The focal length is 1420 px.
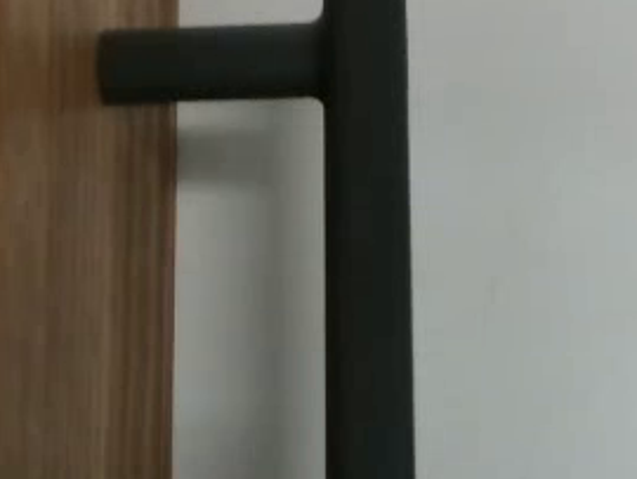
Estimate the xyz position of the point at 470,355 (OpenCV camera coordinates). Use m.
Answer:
(0.032, 0.025, 0.301)

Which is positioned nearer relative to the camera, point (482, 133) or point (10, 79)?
point (10, 79)

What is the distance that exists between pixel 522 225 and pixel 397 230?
75mm

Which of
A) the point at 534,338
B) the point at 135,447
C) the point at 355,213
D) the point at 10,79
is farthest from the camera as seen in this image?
the point at 534,338

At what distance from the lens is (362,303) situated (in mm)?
235

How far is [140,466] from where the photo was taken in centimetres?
27.6

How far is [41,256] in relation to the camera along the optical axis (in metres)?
0.22

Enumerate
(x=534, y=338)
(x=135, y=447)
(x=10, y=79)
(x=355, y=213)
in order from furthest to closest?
(x=534, y=338) > (x=135, y=447) > (x=355, y=213) > (x=10, y=79)

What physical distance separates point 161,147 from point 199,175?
1.5 centimetres

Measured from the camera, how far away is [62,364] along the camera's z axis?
229mm

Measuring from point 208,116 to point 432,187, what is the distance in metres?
0.05

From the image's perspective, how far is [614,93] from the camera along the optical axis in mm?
313

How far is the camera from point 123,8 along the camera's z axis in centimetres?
28.2

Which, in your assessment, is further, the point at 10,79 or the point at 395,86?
the point at 395,86

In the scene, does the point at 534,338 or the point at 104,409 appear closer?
the point at 104,409

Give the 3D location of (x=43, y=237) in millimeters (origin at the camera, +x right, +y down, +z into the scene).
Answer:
(-42, 0, 223)

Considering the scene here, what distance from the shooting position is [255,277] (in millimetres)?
313

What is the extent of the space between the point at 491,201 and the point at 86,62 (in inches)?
3.91

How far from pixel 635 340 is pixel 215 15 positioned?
121 mm

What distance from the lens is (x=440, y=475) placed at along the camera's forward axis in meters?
0.29

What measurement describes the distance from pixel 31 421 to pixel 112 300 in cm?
5.2

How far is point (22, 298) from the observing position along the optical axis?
211mm

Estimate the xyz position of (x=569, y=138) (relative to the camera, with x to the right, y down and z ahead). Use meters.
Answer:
(0.055, -0.022, 0.312)
